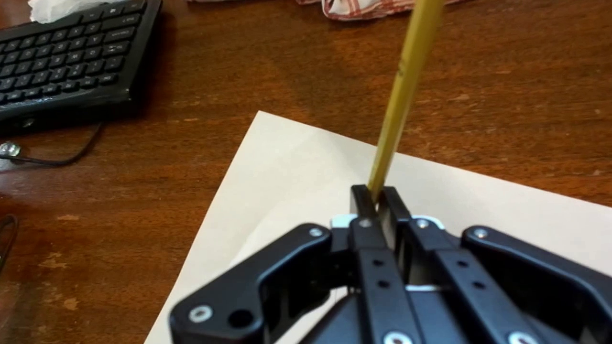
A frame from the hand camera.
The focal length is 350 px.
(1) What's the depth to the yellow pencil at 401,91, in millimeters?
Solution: 109 millimeters
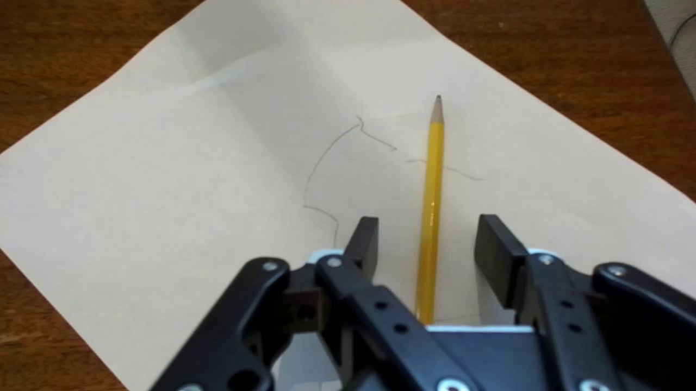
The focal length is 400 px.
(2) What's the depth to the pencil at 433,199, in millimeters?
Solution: 180 millimeters
